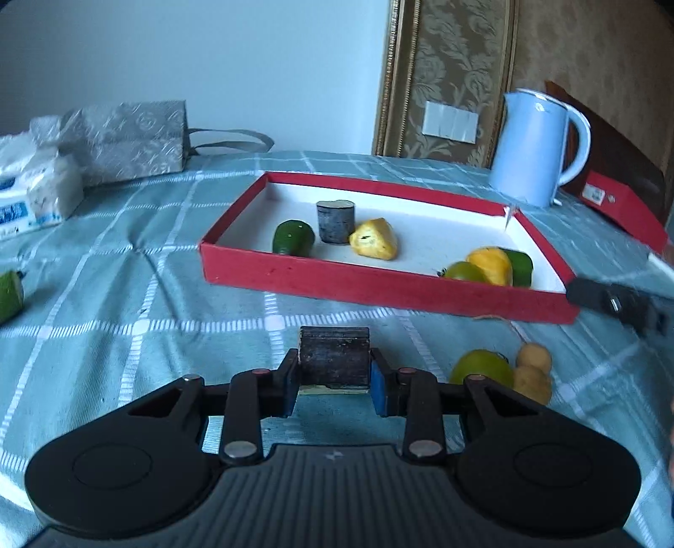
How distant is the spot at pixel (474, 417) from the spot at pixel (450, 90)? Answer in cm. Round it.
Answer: 84 centimeters.
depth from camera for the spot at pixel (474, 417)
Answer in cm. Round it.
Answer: 7 centimeters.
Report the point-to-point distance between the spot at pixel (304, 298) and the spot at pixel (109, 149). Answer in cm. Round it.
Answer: 41 centimeters.
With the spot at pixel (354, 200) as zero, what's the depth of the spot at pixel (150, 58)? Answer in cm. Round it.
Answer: 13 centimeters.
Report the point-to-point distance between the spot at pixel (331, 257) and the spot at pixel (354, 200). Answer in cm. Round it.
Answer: 13 centimeters.
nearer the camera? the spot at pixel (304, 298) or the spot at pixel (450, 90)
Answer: The spot at pixel (304, 298).
